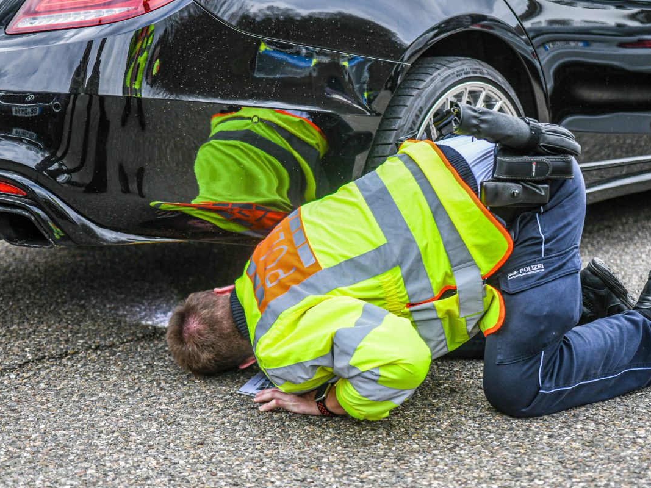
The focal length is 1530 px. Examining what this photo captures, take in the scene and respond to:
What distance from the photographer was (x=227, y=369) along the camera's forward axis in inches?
203

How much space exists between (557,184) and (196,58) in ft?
3.85

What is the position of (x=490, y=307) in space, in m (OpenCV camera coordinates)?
(0.47, 0.18, 4.30)

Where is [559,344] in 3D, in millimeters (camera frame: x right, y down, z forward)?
(684, 295, 4457)

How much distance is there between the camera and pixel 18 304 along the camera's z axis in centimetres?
630

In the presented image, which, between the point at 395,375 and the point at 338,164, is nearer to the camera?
the point at 395,375

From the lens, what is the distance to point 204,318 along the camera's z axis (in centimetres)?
468

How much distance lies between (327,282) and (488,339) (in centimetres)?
60

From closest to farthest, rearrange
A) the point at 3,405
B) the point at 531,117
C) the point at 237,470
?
1. the point at 237,470
2. the point at 3,405
3. the point at 531,117

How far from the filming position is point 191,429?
171 inches

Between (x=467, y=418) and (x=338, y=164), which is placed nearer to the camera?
(x=467, y=418)

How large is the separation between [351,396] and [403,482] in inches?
16.9

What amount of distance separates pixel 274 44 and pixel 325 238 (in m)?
0.84

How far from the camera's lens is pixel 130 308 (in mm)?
6284

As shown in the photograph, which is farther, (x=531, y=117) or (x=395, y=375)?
(x=531, y=117)

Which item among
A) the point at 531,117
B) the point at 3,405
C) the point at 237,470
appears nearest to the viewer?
the point at 237,470

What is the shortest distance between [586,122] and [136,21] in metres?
2.52

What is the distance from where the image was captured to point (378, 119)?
17.2 ft

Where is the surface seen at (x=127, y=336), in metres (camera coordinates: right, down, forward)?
(-0.74, 0.35, 5.73)

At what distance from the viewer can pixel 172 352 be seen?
4.91 metres

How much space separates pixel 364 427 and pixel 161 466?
0.69 meters

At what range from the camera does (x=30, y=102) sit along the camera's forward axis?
469 cm

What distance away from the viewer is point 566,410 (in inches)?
173
